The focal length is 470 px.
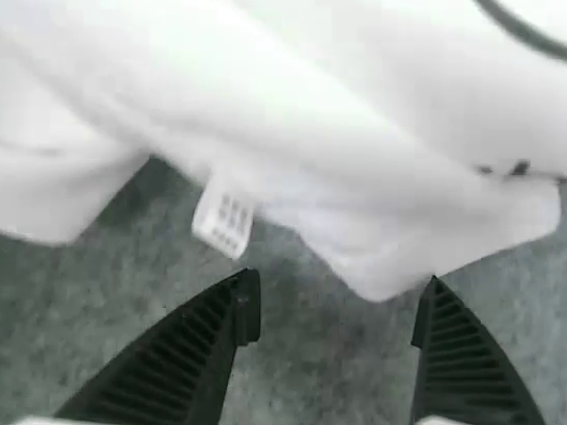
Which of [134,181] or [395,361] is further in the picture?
[395,361]

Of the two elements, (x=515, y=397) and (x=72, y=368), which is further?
(x=72, y=368)

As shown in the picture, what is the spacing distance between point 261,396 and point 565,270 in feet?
0.355

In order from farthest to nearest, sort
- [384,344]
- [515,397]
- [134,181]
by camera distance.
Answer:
[384,344], [134,181], [515,397]

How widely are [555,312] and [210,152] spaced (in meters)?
0.128

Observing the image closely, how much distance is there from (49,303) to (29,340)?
0.54 inches

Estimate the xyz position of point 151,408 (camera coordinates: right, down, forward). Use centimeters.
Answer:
(-2.3, 3.5, 8.5)

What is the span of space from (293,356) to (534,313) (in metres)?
0.083

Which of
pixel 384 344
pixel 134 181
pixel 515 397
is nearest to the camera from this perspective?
pixel 515 397

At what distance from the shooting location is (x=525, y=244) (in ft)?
0.489

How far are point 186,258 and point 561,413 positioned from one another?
14.9 cm

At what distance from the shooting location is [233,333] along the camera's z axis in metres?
0.117

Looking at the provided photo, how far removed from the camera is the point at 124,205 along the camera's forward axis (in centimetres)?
13.0

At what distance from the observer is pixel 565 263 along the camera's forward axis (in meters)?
0.153

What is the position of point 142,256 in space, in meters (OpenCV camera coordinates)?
(-0.040, 0.013, 0.135)

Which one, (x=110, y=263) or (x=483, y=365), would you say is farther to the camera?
(x=110, y=263)

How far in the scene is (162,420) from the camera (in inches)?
3.24

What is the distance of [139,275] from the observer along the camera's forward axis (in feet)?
0.446

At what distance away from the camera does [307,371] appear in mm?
153

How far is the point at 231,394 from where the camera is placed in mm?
152

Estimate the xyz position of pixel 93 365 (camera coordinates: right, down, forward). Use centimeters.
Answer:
(-5.7, 4.6, 14.3)

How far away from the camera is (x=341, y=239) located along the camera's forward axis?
0.443 ft

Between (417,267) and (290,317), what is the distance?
1.64 inches
